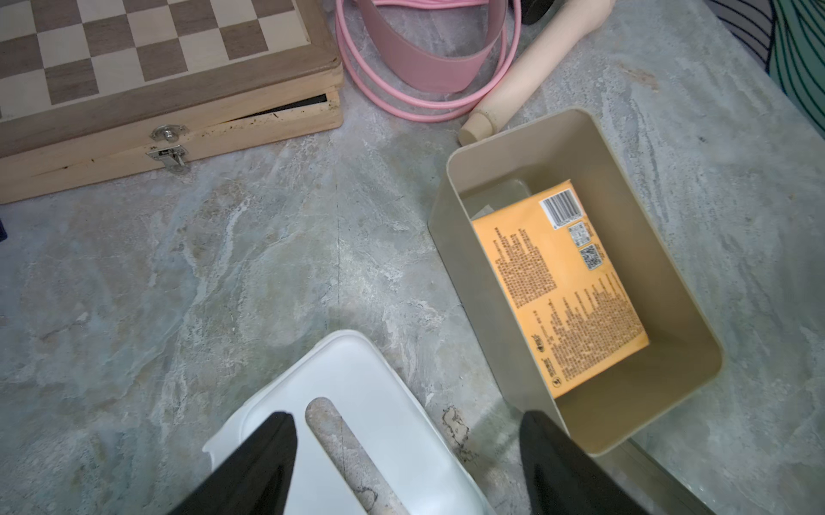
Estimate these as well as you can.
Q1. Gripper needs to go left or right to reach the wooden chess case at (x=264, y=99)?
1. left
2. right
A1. 1

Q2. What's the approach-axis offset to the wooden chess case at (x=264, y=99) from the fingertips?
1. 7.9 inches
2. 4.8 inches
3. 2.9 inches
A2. 1

